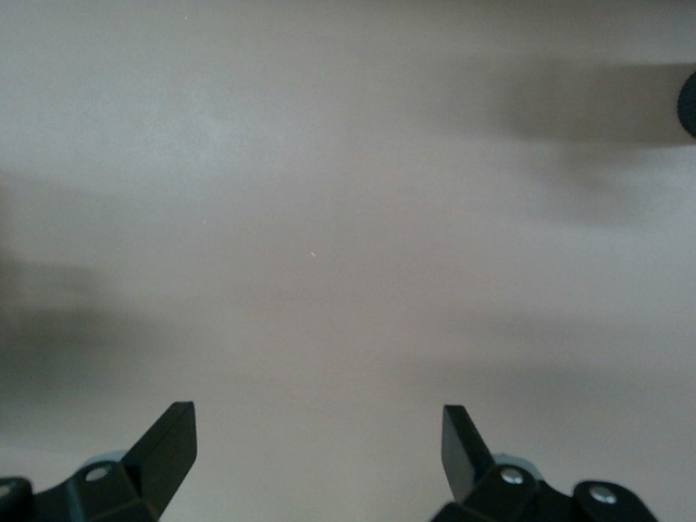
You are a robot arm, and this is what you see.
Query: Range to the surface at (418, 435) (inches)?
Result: 23.0in
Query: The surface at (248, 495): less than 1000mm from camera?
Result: yes
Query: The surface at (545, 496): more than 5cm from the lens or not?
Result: yes
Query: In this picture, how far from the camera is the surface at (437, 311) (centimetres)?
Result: 55.9cm
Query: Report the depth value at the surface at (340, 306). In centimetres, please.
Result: 56.3cm
